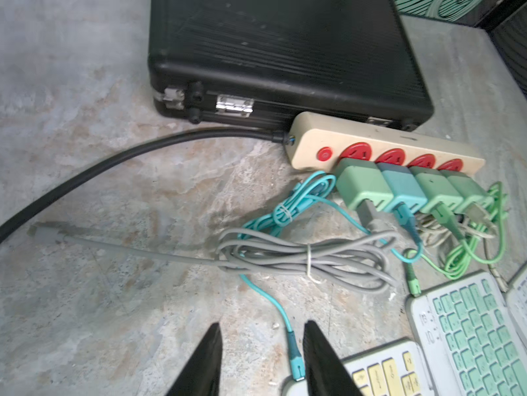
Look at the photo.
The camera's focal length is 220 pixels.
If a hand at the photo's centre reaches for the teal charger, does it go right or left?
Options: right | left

right

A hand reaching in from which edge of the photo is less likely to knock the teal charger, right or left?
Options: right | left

left

